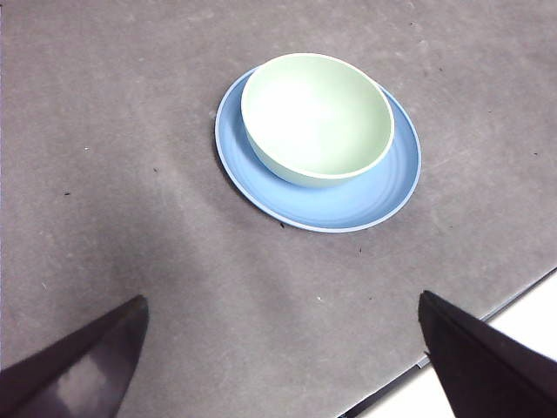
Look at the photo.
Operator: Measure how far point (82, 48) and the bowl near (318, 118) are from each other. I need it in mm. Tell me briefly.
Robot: Best guess: 250 millimeters.
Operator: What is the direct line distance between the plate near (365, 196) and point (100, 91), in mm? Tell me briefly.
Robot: My estimate is 274 millimeters.
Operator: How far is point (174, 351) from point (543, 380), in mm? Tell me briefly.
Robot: The distance is about 263 millimeters.
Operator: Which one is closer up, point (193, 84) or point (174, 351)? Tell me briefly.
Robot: The closer one is point (174, 351).
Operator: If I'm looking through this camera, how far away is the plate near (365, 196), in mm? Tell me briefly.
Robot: The plate near (365, 196) sits about 376 millimeters away.
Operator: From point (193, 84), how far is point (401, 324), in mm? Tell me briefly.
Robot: roughly 306 millimeters
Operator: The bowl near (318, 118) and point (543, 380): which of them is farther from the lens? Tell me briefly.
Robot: Probably the bowl near (318, 118).
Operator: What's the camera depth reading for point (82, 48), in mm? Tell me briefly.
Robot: Approximately 404 millimeters.
